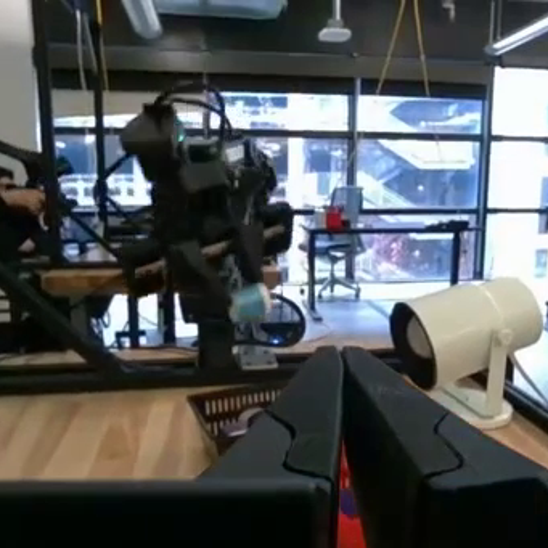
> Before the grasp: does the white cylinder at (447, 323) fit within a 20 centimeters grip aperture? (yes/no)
Yes.
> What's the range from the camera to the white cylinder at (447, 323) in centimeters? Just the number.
58.0
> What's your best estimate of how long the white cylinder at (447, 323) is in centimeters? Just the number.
17.1
